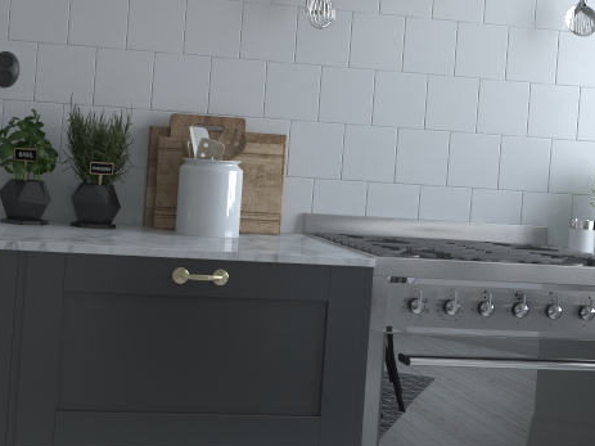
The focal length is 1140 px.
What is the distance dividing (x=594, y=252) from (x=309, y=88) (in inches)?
39.1

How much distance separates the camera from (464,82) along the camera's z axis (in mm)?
3497

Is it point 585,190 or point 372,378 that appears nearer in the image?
point 372,378

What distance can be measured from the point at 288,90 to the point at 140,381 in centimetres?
107

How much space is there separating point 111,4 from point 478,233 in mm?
1302

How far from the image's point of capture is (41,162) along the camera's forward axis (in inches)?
119

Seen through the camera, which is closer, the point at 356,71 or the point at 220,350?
the point at 220,350

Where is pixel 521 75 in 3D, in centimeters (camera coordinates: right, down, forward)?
(68, -45, 355)

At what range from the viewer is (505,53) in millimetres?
3525

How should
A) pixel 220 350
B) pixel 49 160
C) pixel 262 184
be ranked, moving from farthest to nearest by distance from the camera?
1. pixel 262 184
2. pixel 49 160
3. pixel 220 350

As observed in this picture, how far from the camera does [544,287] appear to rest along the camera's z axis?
9.67 feet

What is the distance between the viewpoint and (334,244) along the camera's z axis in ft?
10.2

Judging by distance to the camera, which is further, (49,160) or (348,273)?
(49,160)

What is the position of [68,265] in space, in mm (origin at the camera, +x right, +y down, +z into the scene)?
(-525, 98, 2594)

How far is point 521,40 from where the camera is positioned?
11.6ft

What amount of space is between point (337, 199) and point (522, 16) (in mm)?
810

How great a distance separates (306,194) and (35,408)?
113 centimetres

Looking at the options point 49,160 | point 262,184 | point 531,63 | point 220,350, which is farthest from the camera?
point 531,63

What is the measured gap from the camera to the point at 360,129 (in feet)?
11.2

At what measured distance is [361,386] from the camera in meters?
2.82

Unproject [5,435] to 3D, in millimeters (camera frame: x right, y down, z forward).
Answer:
(-665, 484, 2589)

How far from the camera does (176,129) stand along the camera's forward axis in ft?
10.6

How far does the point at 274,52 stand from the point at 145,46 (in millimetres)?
381
